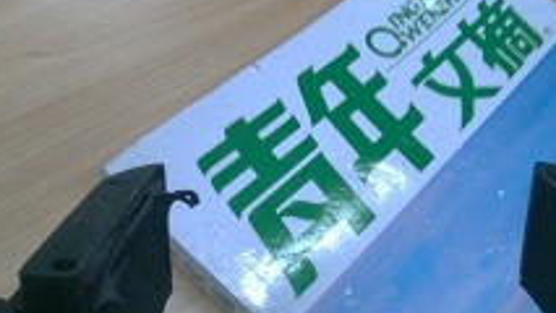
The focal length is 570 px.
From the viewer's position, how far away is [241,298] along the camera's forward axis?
153 mm

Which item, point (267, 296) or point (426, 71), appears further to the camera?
point (426, 71)

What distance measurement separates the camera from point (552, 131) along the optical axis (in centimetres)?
20.8

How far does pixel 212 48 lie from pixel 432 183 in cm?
10.2

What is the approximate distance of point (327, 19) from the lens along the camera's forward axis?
8.66 inches

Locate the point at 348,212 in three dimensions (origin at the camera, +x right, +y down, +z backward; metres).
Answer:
(0.022, 0.017, -0.173)

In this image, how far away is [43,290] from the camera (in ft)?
0.203

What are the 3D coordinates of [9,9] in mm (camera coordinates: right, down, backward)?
(-104, -57, -222)

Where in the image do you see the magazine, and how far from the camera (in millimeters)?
(439, 209), 179 millimeters

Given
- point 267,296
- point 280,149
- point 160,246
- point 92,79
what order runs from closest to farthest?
point 160,246
point 267,296
point 280,149
point 92,79

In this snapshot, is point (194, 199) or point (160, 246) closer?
point (160, 246)

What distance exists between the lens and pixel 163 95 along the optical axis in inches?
8.26

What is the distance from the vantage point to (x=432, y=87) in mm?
210

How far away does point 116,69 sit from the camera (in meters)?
0.213

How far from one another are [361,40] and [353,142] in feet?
0.163

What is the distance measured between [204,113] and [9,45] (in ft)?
0.277

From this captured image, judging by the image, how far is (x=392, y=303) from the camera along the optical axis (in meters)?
0.159

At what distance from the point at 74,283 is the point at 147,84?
15.7cm
